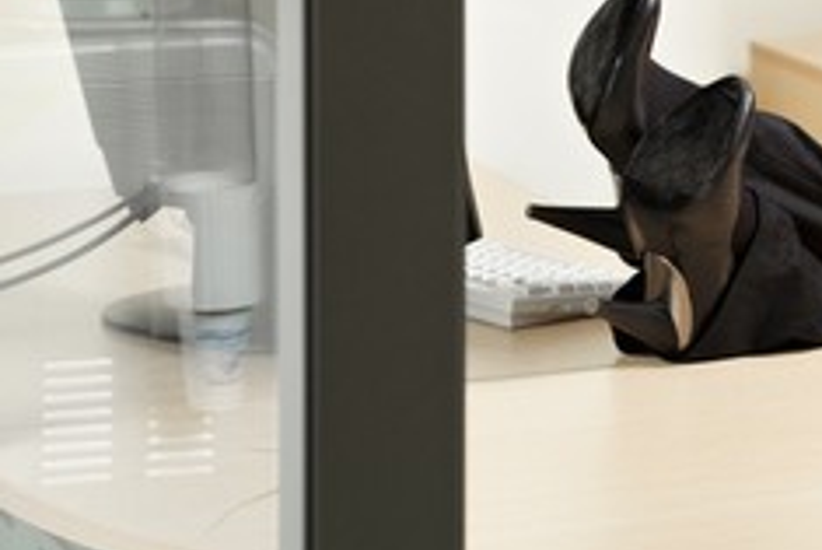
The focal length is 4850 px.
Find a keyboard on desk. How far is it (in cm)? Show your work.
Location: (533, 285)
Endpoints: (466, 282), (613, 292)
Apparent span = sqrt((613 - 466)^2 + (292 - 282)^2) = 147 px
True span ≈ 13.5 cm
Depth = focal length * true span / apparent span = 4850 * 13.5 / 147 = 445.4 cm
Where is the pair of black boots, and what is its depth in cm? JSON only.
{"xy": [659, 173], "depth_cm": 415.5}
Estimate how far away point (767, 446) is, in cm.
400.3
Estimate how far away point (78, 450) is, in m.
2.960
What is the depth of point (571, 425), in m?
4.107
